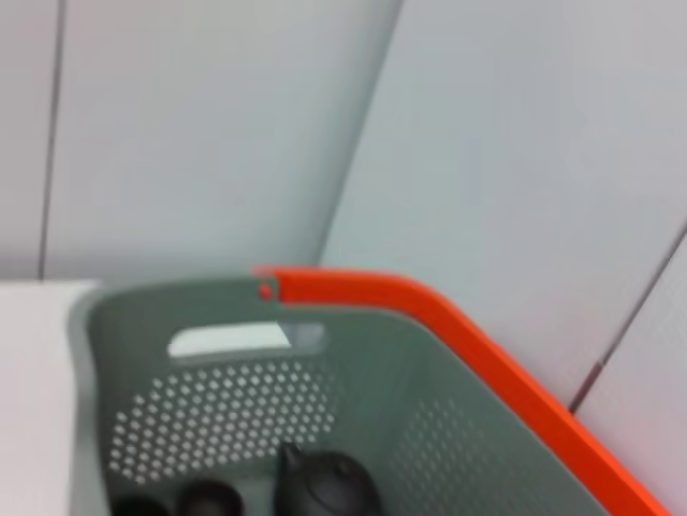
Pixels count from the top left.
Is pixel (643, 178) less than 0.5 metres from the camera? yes
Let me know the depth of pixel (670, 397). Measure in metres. roughly 0.364 metres
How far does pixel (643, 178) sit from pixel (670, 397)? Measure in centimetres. roughly 12.5 centimetres
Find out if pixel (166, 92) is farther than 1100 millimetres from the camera no
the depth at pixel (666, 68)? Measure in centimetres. roughly 36.9 centimetres
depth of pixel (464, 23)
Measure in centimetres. roughly 53.0 centimetres
